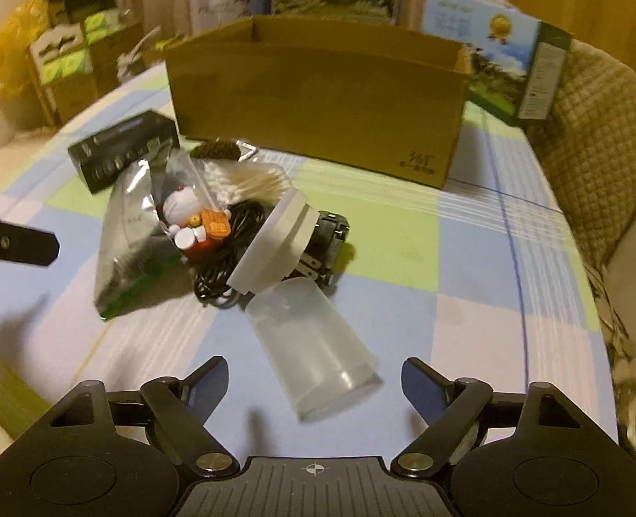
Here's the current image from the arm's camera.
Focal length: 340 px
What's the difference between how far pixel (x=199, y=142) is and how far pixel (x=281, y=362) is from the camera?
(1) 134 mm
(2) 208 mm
2
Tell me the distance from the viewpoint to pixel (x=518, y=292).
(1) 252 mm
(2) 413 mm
1
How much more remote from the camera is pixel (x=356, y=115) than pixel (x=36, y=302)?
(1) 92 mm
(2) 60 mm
1
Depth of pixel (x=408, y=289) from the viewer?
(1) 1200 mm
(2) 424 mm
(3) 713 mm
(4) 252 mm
4
